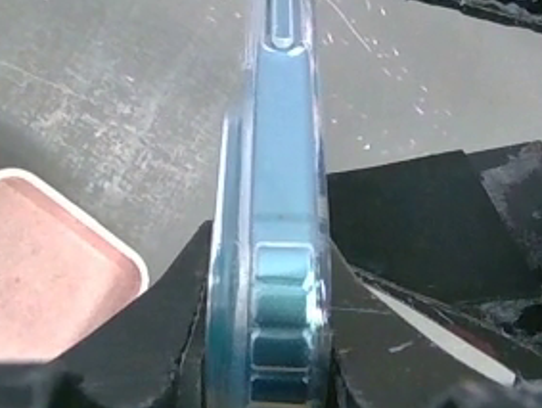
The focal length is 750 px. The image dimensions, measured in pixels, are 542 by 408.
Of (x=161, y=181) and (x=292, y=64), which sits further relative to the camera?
(x=161, y=181)

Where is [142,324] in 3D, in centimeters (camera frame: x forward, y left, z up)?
(9.4, 1.6, -1.5)

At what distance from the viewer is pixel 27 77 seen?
0.29 metres

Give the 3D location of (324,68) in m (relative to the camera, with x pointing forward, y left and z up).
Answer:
(0.366, -0.026, 0.067)

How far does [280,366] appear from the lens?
0.258 feet

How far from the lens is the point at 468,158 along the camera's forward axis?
192 millimetres

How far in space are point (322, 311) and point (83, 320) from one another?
22.5cm

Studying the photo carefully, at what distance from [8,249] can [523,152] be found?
0.19m

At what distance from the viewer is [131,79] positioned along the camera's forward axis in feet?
1.03

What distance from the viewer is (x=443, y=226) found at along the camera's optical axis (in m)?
0.18

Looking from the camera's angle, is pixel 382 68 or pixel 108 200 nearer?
pixel 108 200

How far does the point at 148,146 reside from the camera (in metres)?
0.32

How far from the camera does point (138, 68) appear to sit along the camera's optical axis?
0.32m

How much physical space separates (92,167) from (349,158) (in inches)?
5.04

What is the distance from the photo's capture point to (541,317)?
6.46 inches

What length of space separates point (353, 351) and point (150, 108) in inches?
9.70

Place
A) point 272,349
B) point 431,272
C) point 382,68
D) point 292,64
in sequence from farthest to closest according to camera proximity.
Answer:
point 382,68
point 431,272
point 292,64
point 272,349

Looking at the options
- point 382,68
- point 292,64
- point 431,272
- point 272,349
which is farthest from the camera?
point 382,68

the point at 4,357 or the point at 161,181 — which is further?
the point at 161,181

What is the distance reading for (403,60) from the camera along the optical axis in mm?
391

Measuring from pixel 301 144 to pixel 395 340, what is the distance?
0.083 ft

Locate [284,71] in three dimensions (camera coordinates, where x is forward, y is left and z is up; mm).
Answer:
(99, -2, 18)

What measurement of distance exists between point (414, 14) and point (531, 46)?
0.09 metres
